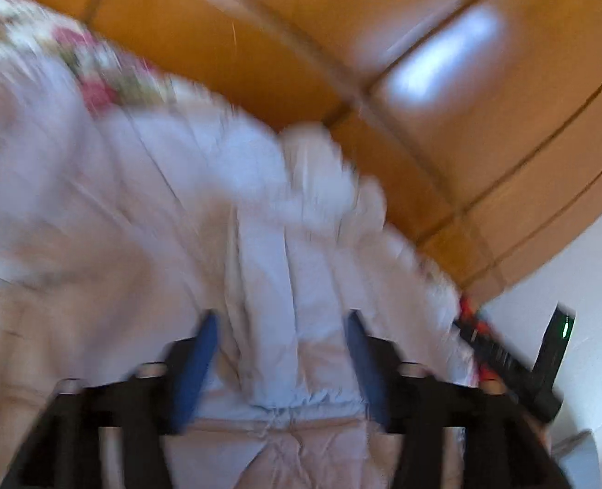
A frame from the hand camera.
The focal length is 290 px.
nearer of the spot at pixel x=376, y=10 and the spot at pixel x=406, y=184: the spot at pixel x=376, y=10
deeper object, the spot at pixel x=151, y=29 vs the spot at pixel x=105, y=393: the spot at pixel x=151, y=29
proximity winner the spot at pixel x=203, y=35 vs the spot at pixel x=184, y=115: the spot at pixel x=184, y=115
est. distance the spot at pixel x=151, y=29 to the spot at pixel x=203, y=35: 7.5 centimeters
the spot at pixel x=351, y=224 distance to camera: 32.4 centimeters
